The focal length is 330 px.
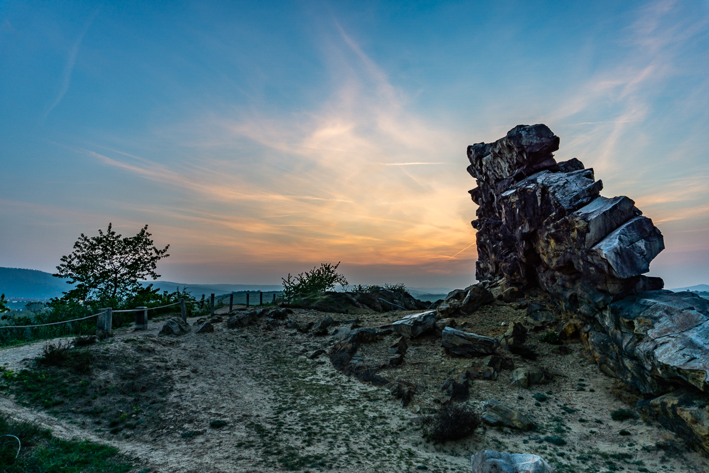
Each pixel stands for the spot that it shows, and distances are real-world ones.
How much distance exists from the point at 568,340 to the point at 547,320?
2.16m

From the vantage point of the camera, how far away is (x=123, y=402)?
42.1 ft

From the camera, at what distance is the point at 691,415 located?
34.2 feet

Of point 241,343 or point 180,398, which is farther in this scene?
point 241,343

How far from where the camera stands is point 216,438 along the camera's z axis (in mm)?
11070

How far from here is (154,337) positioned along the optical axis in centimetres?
1973

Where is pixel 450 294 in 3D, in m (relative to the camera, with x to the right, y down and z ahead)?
(8.71, 5.28, 30.12)

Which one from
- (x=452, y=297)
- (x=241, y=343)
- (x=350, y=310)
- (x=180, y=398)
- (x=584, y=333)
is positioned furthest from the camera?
(x=350, y=310)

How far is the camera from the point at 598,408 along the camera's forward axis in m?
13.5

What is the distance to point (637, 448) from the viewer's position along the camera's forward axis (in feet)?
36.3

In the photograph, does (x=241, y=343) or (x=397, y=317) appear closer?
(x=241, y=343)

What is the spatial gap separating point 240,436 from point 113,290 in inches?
1180

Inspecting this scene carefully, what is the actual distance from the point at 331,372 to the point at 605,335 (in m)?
13.8

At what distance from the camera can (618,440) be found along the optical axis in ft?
38.0

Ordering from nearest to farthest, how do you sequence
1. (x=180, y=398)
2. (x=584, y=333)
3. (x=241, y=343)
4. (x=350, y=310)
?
(x=180, y=398) → (x=584, y=333) → (x=241, y=343) → (x=350, y=310)

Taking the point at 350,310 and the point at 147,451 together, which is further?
the point at 350,310

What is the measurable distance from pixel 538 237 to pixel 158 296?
33405 millimetres

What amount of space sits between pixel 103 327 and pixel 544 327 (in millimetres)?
26341

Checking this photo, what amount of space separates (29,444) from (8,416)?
1.78 m

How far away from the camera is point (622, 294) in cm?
1530

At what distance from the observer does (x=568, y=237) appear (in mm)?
18141

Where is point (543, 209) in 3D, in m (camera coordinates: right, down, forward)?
(11.94, -1.70, 21.02)

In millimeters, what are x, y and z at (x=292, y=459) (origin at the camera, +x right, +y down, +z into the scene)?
(-1852, 6671, 9961)
